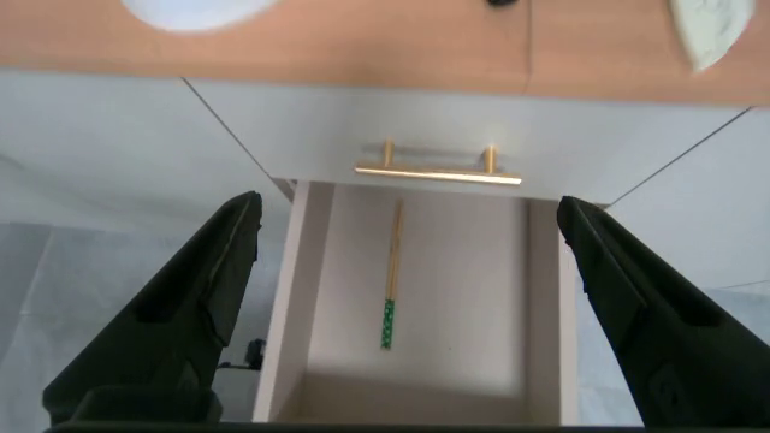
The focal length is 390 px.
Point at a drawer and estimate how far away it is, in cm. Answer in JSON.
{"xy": [477, 367], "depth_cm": 55.7}
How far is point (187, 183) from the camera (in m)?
0.569
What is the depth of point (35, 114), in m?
0.403
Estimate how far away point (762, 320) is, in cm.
89.7
